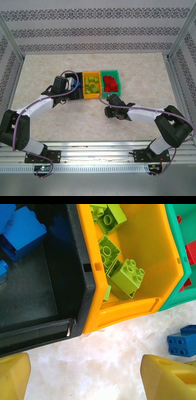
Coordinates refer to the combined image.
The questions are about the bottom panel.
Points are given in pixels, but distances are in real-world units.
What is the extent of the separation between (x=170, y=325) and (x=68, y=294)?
8.53 inches

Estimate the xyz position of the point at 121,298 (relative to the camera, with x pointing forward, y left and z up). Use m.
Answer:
(0.229, -0.032, 0.005)

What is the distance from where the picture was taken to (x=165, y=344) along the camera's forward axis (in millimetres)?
279

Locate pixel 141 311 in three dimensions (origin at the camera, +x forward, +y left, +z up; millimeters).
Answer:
(210, -55, -12)

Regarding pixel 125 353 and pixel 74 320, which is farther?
pixel 125 353

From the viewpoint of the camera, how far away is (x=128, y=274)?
0.629ft

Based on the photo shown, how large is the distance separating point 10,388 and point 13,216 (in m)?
0.15

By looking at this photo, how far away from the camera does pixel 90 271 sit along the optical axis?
0.13m

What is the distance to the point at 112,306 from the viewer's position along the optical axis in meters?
0.18

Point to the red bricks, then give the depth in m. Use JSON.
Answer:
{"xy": [194, 250], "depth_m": 0.256}

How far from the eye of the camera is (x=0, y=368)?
68mm

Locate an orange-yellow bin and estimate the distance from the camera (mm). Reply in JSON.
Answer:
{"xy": [160, 257], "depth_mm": 203}

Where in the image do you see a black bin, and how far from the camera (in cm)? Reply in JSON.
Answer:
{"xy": [79, 285], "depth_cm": 13.1}

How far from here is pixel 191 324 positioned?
326 mm

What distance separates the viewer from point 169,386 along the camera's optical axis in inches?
2.66

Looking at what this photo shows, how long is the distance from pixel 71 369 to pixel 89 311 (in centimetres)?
8.5

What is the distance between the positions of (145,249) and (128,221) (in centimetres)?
5.1

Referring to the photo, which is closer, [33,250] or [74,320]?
[74,320]

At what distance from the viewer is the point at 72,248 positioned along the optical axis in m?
0.13

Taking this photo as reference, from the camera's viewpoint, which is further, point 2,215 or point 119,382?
point 119,382
